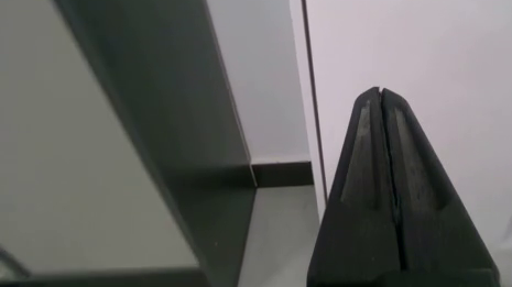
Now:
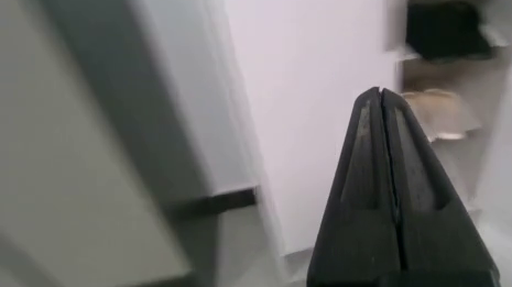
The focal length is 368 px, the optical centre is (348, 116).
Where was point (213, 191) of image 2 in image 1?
[253, 160]
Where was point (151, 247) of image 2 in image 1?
[143, 217]
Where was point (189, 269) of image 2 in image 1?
[196, 264]
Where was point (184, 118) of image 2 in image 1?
[224, 47]
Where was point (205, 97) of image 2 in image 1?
[255, 18]
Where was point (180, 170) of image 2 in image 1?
[205, 114]
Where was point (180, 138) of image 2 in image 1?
[213, 70]
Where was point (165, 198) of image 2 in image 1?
[171, 144]
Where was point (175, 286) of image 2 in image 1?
[180, 279]
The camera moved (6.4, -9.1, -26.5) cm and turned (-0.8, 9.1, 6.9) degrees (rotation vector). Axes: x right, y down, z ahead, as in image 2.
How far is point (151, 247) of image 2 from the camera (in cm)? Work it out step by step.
Match in image 1: (143, 217)
Lens distortion: small
Without the rotation = (143, 217) rotated by (0.8, -9.1, -6.9) degrees = (75, 252)
Disparity in x = 75 - 151 = -76 px
Pixels from centre = 75 - 348 = -273 px
Depth = (focal length · move right - pixels from centre · move ahead) / disparity = (368 · 6.4 - (-273) · (-26.5)) / (-76) = (2355.2 - 7234.5) / (-76) = -4879.3 / (-76) = 64.2 cm
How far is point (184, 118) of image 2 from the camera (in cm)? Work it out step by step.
Match in image 1: (224, 47)
Lens distortion: small
Without the rotation = (224, 47) rotated by (0.8, -9.1, -6.9) degrees = (146, 57)
Disparity in y = 57 - 118 = -61 px
Pixels from centre = 57 - 116 = -59 px
Depth = (focal length · move down - pixels from centre · move ahead) / disparity = (368 · (-9.1) - (-59) · (-26.5)) / (-61) = (-3348.8 - 1563.5) / (-61) = -4912.3 / (-61) = 80.5 cm
